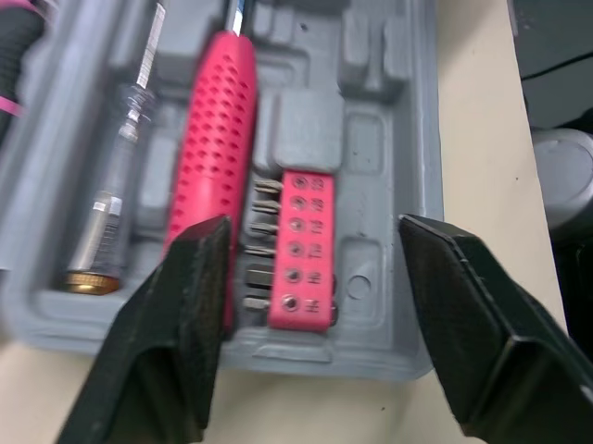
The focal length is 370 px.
[request] What distance is the screwdriver located at 121,199 from the camera at? Tell me briefly.
[reply] The screwdriver located at 121,199 sits about 114 mm away.
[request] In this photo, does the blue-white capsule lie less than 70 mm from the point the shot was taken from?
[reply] I can't find the blue-white capsule in this picture.
[request] If I'm looking through this camera, how far away is pixel 109,263? Tell me briefly.
[reply] About 108 mm from the camera.
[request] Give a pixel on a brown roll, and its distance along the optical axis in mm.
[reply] This image doesn't seem to have a brown roll in it.
[request] Looking at this photo, what's the depth of pixel 475,92? Tell me briefly.
[reply] It's about 152 mm away.
